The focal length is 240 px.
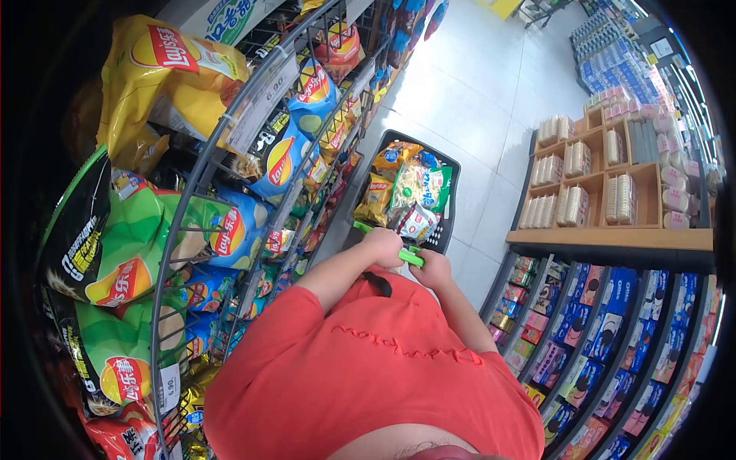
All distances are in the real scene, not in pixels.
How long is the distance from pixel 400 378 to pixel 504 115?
2044 mm

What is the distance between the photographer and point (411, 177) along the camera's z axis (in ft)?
2.906

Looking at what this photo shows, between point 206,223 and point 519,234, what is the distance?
5.493 ft

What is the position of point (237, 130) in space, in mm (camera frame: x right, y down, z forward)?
(-106, -81, 149)

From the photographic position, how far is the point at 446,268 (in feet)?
1.917

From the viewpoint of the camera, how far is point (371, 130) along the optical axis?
138.8cm

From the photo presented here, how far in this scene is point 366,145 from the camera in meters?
1.368

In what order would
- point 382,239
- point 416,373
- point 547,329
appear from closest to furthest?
point 416,373 → point 382,239 → point 547,329

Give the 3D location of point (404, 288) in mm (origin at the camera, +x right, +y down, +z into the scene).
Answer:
(63, 108, 463)

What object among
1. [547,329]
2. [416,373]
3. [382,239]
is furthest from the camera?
[547,329]

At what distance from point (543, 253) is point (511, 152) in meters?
0.855

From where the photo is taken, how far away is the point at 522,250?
54.37 inches

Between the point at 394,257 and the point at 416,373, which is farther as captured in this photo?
the point at 394,257

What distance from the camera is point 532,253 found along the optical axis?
1.286 m

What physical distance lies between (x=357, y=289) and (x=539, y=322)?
1160mm

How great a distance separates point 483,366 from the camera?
268mm

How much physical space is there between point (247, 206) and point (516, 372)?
1.457 meters

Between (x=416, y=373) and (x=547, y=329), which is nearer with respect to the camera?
(x=416, y=373)

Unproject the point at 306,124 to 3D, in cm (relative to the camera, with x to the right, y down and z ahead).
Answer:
(-13.1, -21.5, 41.4)

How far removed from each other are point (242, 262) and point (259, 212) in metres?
0.098

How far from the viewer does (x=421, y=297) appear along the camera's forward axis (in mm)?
456

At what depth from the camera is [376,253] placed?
1.749 feet
